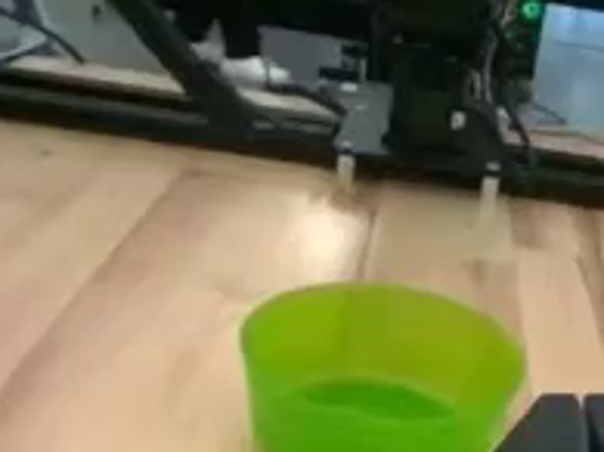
Operator: the green bowl at 379,385 or pixel 38,60 nearer to camera
Robot: the green bowl at 379,385
Operator: How far back from the lens is pixel 116,82? Report lengths in m.
Robot: ~0.838 meters
Operator: whats closer to the camera pixel 212,369 or pixel 416,255
Robot: pixel 212,369
Operator: What's the camera's distance to pixel 339,360? Report lengths in m.
Robot: ~0.481 meters
Operator: Estimate the distance from the camera to pixel 215,227. Report lengths in m.
Robot: ~0.635 meters
